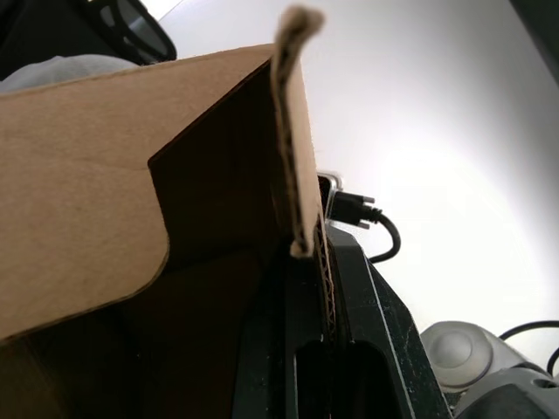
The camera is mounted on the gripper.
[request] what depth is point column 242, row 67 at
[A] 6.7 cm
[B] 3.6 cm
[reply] A
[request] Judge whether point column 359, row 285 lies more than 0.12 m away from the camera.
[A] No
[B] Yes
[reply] A
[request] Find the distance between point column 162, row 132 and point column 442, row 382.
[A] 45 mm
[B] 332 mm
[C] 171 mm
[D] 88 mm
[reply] B
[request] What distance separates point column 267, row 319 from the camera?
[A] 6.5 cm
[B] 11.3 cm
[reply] A
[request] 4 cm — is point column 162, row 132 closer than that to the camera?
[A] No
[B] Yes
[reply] A
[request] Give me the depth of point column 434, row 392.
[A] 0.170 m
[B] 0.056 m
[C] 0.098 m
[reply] B
